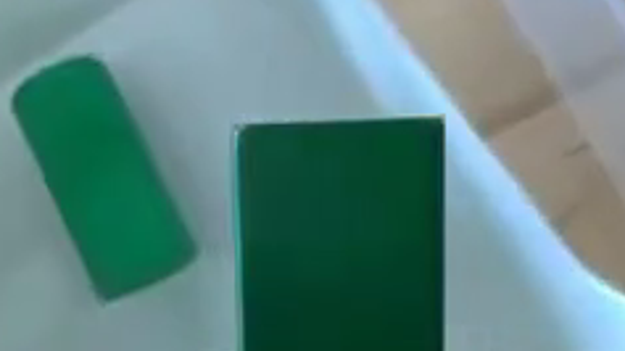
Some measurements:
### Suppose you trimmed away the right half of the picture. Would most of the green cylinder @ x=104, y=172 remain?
yes

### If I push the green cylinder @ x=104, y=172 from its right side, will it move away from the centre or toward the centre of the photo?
away from the centre

